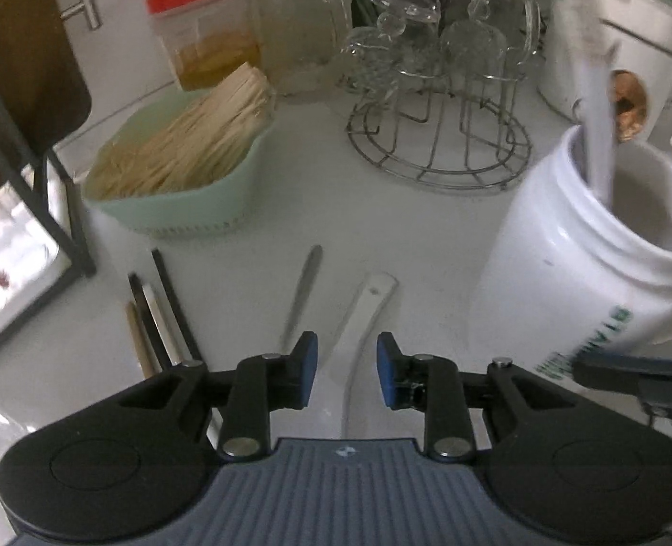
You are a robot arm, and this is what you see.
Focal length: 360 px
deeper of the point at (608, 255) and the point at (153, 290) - The point at (153, 290).
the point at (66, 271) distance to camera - 22.1 centimeters.
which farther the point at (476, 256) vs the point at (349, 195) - The point at (349, 195).
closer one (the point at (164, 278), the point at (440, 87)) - The point at (164, 278).
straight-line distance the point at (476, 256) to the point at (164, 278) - 21.1 centimeters.
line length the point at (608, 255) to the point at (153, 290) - 25.0 centimeters.
